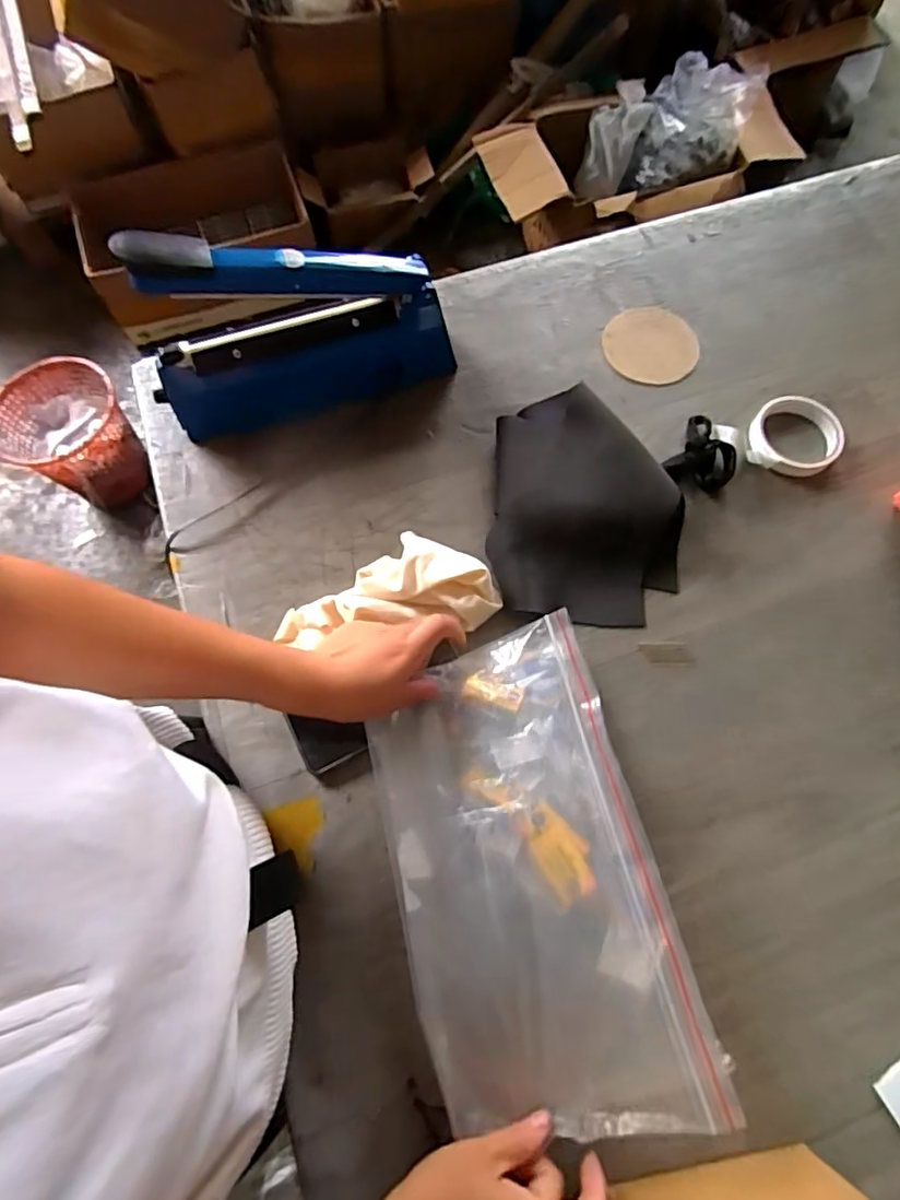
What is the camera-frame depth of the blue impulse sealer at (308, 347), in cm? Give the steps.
Edge pixels: (157, 349), (453, 352)
True span across the line of sight ≈ 28.5 cm
Span in pixels = √((453 - 157)² + (352 - 349)²) = 296 px
Focal length ≈ 600 px
Distance = focal length × true span / span in pixels = 600 × 28.5 / 296 = 57.8 cm
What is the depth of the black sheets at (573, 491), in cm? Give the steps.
Edge pixels: (582, 383), (582, 625)
True span across the line of sight ≈ 23.1 cm
Span in pixels = 625 - 383 = 242 px
Distance = focal length × true span / span in pixels = 600 × 23.1 / 242 = 57.3 cm
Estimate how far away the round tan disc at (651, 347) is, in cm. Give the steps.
Edge pixels: (601, 346), (700, 346)
True span across the line of sight ≈ 11.1 cm
Span in pixels = 700 - 601 = 99 px
Distance = focal length × true span / span in pixels = 600 × 11.1 / 99 = 67.3 cm
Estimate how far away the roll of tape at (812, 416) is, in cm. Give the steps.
Edge pixels: (746, 438), (846, 438)
True span across the line of sight ≈ 10.3 cm
Span in pixels = 846 - 746 = 100 px
Distance = focal length × true span / span in pixels = 600 × 10.3 / 100 = 61.8 cm
